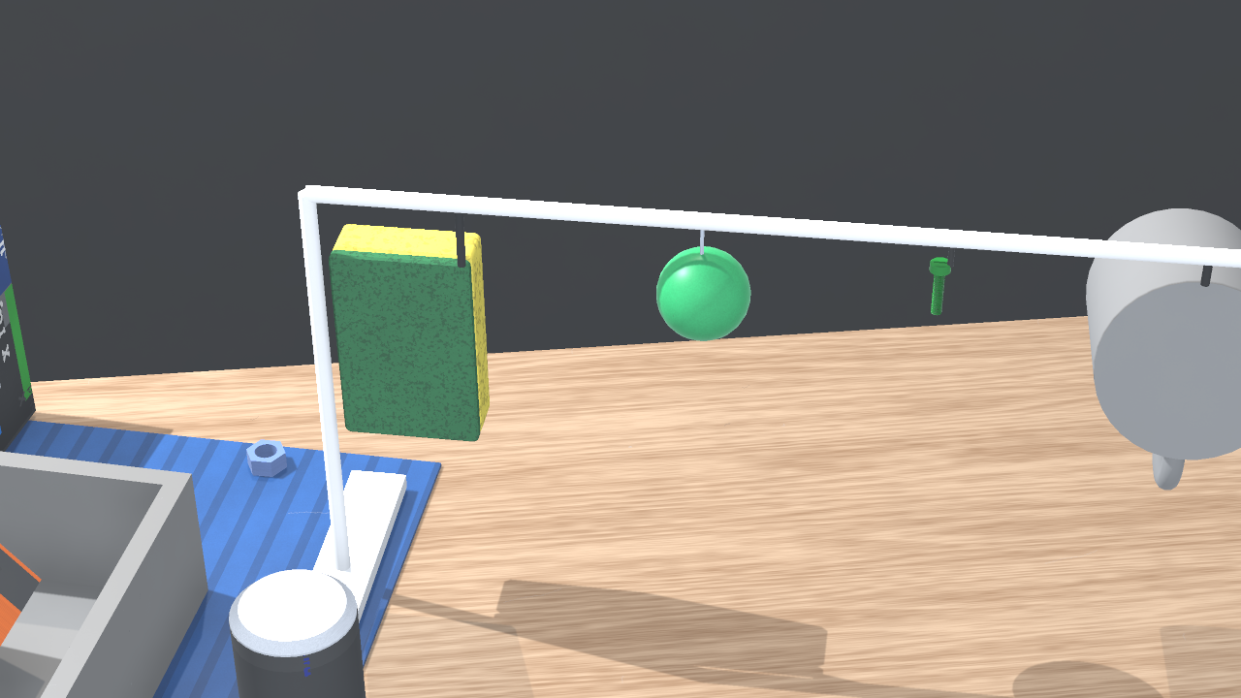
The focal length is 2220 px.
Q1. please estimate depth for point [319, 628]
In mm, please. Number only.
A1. 909

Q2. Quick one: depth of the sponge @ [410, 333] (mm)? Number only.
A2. 1039

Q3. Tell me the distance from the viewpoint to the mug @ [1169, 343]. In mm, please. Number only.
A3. 978

